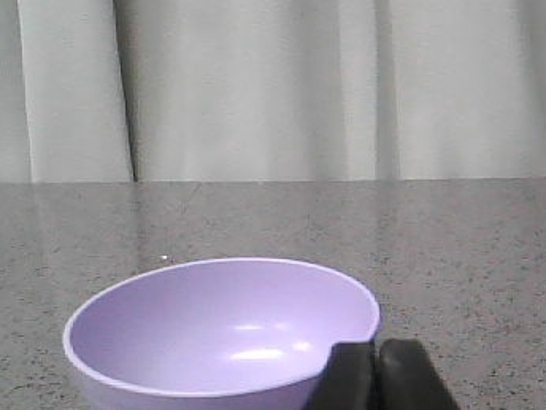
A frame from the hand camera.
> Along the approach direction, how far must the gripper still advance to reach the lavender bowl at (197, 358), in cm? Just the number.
23.1
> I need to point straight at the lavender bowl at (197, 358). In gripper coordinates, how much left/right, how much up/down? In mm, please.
left by 85 / down by 137
